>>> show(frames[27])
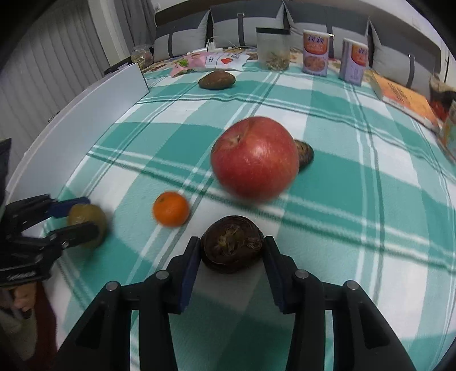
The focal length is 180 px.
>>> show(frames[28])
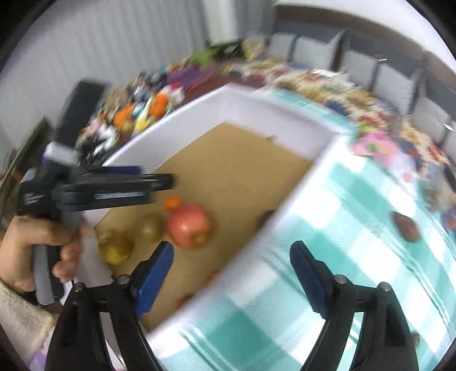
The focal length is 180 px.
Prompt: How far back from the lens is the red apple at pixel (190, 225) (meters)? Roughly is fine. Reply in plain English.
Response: The camera is separated from the red apple at pixel (190, 225) by 0.23 metres.

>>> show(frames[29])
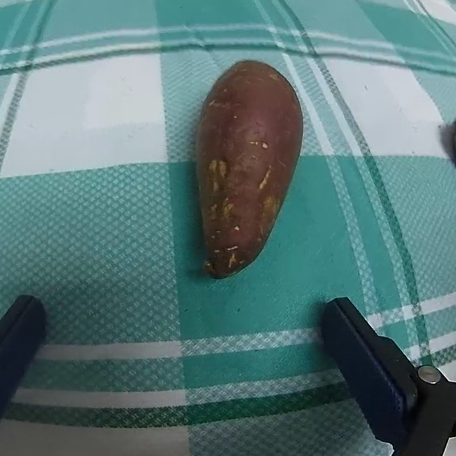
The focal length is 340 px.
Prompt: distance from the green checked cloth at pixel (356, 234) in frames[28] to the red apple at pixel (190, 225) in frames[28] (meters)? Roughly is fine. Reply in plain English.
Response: The real-world distance between the green checked cloth at pixel (356, 234) in frames[28] and the red apple at pixel (190, 225) in frames[28] is approximately 0.28 metres.

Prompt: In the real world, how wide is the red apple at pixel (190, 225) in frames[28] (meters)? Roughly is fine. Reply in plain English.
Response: To fit around the red apple at pixel (190, 225) in frames[28], the fingers should spread 0.06 metres.

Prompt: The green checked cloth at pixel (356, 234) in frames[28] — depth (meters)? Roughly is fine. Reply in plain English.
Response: Along the camera's viewing axis, the green checked cloth at pixel (356, 234) in frames[28] is 0.24 metres out.

